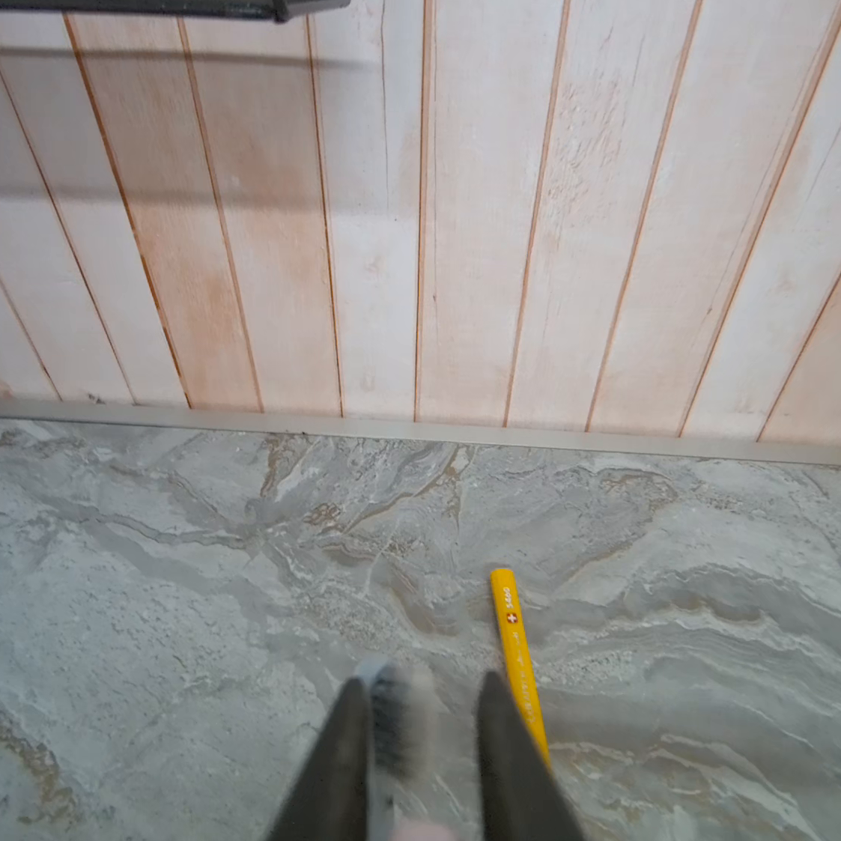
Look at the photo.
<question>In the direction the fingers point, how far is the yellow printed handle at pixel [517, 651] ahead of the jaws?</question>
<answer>11.7 cm</answer>
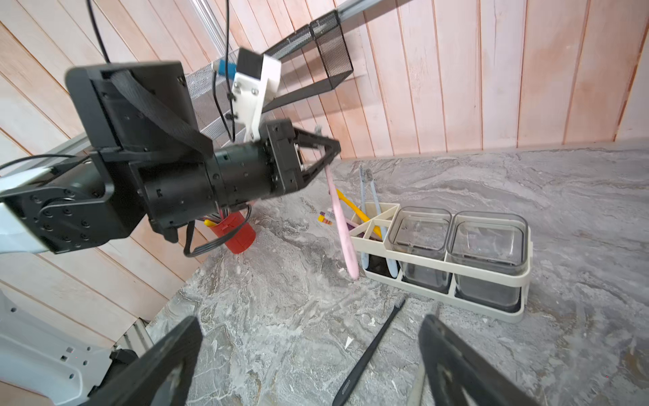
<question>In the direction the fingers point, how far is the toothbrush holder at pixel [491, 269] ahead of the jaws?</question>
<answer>14.6 cm</answer>
